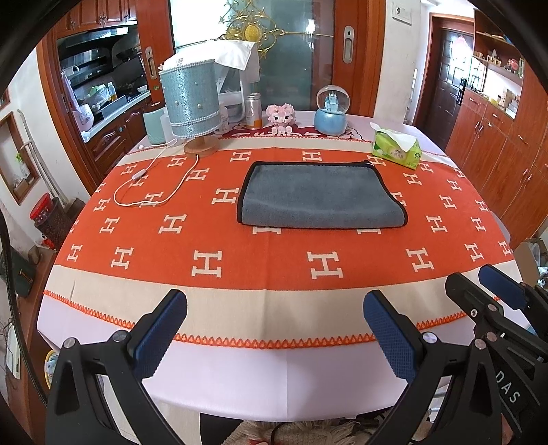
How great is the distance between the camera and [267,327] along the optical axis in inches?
9.55

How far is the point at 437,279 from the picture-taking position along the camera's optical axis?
0.870 ft

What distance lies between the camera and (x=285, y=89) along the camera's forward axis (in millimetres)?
713

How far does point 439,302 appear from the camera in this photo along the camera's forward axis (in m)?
0.240

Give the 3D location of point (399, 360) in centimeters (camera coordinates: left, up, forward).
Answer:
(-5.4, -5.5, 6.5)

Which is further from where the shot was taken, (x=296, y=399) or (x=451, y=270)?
(x=451, y=270)

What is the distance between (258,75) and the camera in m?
0.620

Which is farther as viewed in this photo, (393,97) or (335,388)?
(393,97)

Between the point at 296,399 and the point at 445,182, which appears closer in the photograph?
the point at 296,399

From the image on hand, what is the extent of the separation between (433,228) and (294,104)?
72.1cm

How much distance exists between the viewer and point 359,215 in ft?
1.090

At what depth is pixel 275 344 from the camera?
0.228m

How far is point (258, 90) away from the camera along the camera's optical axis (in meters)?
0.711

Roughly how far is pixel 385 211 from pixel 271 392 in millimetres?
331

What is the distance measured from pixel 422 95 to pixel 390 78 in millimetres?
2699

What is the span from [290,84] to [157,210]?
2.297 ft

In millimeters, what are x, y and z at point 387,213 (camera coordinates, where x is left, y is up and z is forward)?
(-199, 33, 328)

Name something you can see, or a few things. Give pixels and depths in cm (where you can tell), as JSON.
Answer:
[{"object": "pink toy", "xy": [281, 116], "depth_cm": 54.0}, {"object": "orange H-patterned tablecloth", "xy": [206, 264], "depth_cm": 30.2}, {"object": "snow globe", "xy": [331, 110], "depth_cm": 52.0}, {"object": "blue lamp", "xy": [190, 103], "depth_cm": 37.6}, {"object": "green tissue pack", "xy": [397, 149], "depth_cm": 43.7}, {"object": "white cord", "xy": [139, 203]}]
